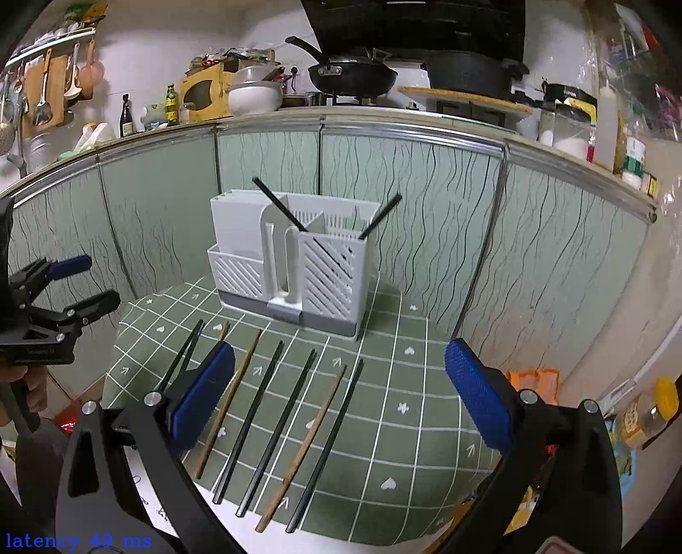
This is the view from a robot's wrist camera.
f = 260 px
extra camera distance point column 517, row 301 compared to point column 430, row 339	0.145 meters.
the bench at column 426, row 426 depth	0.256 meters.
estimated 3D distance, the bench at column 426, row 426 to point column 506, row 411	0.246 meters.
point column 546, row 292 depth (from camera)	0.477 meters.
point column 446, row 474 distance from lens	0.201 meters.
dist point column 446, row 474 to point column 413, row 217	0.530 meters.
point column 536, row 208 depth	0.421 meters.
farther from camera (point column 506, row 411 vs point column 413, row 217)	Point column 413, row 217.
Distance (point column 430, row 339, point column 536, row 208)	0.362 meters.
